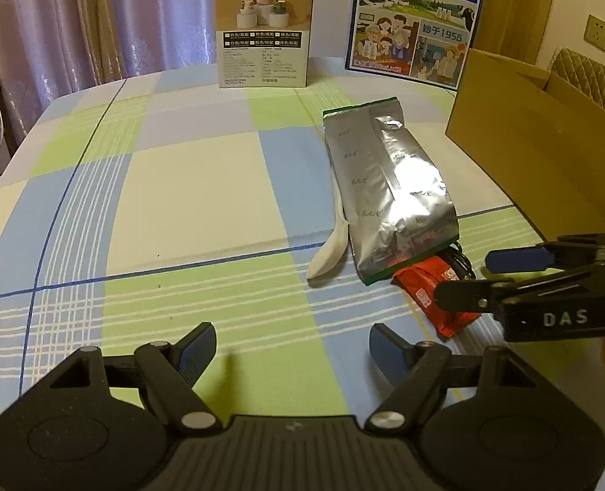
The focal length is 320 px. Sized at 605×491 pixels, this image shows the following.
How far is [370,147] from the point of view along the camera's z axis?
24.4 cm

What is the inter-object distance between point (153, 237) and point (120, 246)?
0.029 meters

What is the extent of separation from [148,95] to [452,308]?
1.575 ft

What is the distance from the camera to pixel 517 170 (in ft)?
0.940

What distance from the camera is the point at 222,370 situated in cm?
17.8

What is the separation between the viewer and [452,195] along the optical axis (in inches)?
11.88

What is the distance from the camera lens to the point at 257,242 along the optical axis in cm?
24.3

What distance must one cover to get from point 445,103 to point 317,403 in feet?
1.614

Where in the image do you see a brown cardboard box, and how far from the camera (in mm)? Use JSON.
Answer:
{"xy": [551, 148], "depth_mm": 234}

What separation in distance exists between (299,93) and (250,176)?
206 mm

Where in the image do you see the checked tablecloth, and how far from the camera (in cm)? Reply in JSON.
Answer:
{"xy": [196, 216], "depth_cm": 25.7}

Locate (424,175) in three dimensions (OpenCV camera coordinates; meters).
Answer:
(0.088, -0.051, 0.219)

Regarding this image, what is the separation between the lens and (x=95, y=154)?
311 mm

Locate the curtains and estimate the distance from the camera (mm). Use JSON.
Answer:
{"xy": [62, 40], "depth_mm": 801}

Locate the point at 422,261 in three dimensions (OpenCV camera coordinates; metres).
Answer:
(0.087, 0.011, 0.223)

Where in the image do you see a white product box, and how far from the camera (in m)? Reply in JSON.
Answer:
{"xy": [263, 40], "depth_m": 0.379}

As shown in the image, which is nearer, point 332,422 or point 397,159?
point 332,422

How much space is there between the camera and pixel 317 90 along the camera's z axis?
1.435 ft

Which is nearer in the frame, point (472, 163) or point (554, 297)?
point (554, 297)

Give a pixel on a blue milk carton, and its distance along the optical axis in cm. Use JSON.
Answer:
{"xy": [408, 26], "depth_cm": 43.7}

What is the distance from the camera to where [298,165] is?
310mm

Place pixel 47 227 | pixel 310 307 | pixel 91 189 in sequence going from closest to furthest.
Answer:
1. pixel 310 307
2. pixel 47 227
3. pixel 91 189
